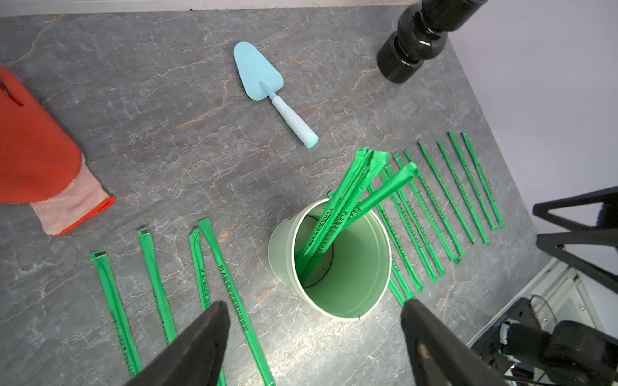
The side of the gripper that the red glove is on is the left.
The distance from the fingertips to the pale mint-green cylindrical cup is 182 millimetres.
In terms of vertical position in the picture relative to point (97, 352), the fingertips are further up.
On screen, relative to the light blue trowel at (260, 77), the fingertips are lower.
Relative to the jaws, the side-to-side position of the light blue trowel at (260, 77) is 88 millimetres left.
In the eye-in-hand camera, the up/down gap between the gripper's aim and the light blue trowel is 82 millimetres up.
